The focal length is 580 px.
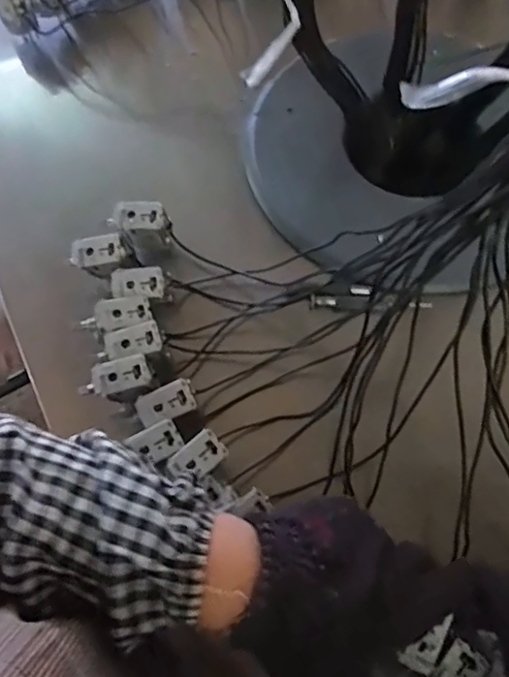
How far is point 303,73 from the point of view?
0.571 m

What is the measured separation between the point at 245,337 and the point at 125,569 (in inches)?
10.19

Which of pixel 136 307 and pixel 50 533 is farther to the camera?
pixel 136 307

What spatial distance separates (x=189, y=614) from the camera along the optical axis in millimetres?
280

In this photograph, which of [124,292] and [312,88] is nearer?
[124,292]

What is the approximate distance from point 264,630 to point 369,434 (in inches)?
9.51

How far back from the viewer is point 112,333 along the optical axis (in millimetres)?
423

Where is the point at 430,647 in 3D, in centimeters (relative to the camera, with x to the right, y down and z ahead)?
(10.3, 18.0, 33.7)

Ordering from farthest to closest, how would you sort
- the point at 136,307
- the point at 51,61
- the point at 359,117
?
the point at 51,61 > the point at 359,117 > the point at 136,307

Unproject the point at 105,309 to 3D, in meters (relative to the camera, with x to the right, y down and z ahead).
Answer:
(-0.109, -0.021, 0.427)

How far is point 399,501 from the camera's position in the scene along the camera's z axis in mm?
464

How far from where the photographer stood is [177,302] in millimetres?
509

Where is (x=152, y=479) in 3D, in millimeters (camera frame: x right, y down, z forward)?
(-51, 71, 292)

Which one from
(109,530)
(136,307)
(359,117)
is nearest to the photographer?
(109,530)

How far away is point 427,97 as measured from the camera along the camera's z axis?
388 mm

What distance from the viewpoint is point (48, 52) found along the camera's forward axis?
0.625 m

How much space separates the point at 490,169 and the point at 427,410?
0.217 meters

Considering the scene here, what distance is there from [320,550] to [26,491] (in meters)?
0.148

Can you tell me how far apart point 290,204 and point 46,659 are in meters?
0.449

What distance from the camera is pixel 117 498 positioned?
0.916ft

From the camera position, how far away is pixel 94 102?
2.086 ft

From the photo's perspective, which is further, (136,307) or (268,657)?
(136,307)

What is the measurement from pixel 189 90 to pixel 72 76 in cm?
13.5
